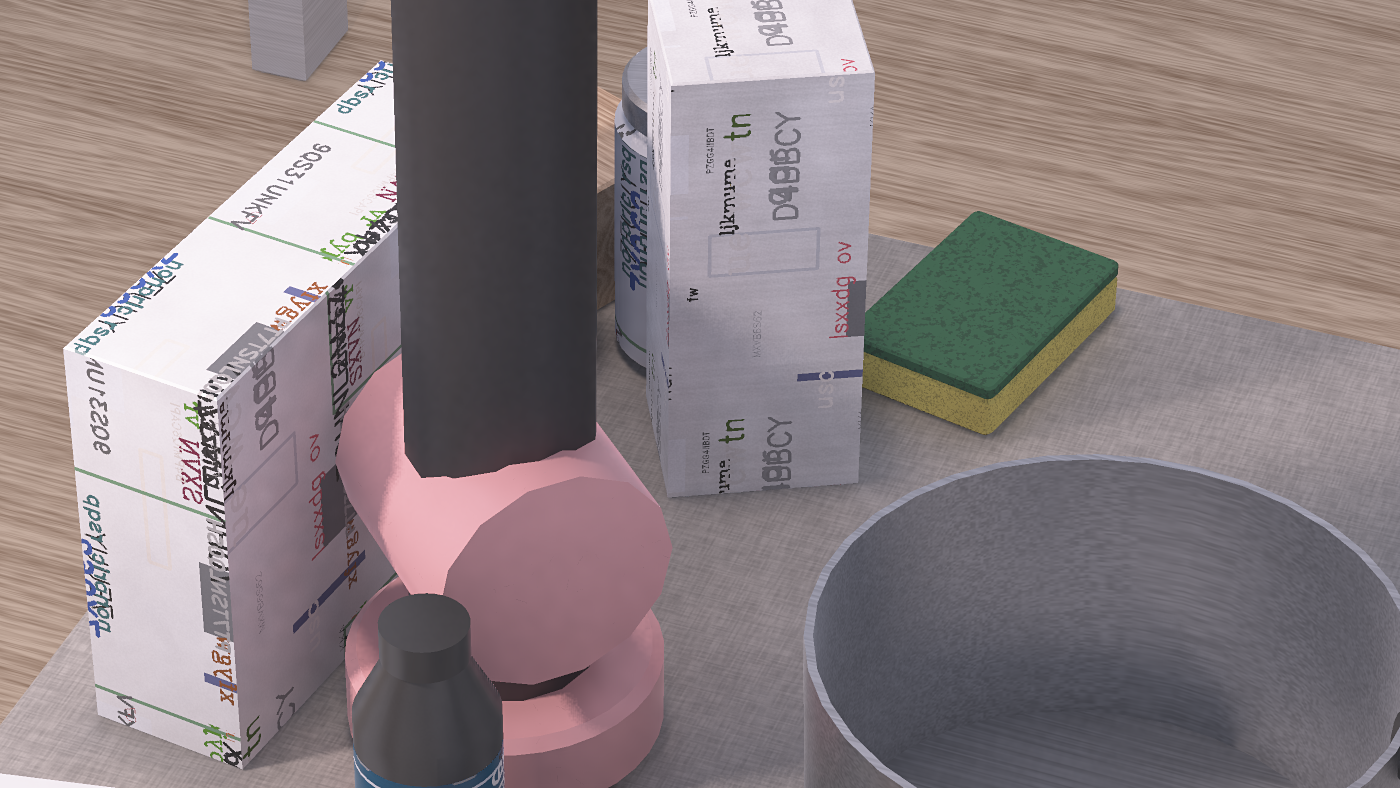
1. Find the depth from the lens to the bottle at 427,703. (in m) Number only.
1.41
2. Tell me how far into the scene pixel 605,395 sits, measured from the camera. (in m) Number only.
1.71
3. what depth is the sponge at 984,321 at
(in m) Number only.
1.71
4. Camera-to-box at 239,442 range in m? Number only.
1.46
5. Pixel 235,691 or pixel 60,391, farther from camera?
pixel 60,391
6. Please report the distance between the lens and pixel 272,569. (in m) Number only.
1.51
